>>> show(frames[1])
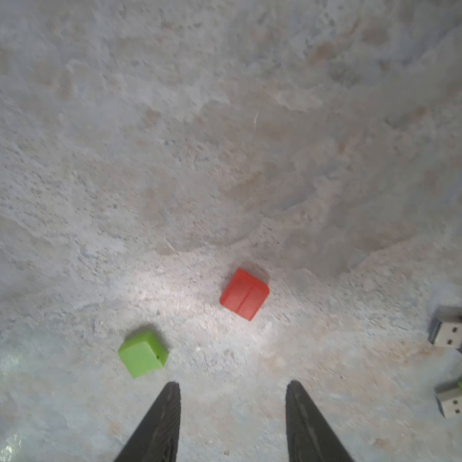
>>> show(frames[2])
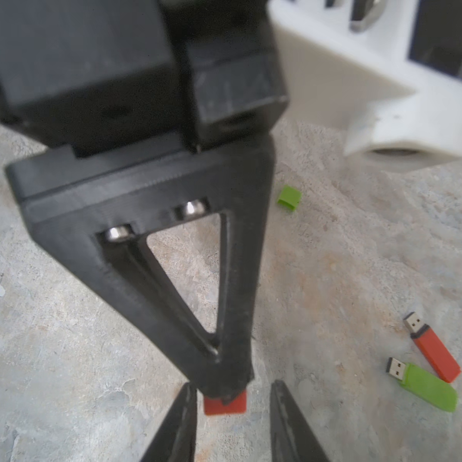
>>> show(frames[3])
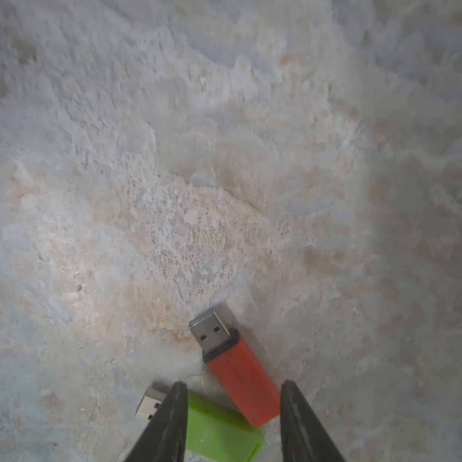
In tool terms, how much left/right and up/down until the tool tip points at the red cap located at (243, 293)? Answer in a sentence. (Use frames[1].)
To center the red cap located at (243, 293) on the tool axis, the gripper moves 0.2 inches right and 0.7 inches up.
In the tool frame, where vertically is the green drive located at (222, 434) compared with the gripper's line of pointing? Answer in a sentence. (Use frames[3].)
For the arm to point straight at the green drive located at (222, 434), its up/down shift in the gripper's own frame is 1.2 inches down.
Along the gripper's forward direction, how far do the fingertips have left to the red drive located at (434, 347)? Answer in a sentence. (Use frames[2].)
Depth-wise, along the approach, the red drive located at (434, 347) lies in front of the fingers by 3.7 inches.
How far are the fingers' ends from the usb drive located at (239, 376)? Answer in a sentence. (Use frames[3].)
From the fingertips, the distance to the usb drive located at (239, 376) comes to 0.4 inches.
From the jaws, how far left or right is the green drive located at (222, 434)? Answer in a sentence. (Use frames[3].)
To be in line with the green drive located at (222, 434), the fingertips should slide 0.2 inches left.
